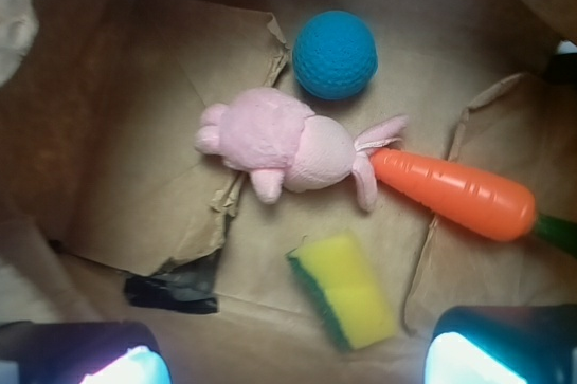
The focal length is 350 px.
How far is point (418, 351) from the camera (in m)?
0.178
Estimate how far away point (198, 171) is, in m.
0.187
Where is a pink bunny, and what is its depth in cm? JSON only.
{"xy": [268, 135], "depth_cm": 15.0}
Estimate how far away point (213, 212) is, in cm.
17.6
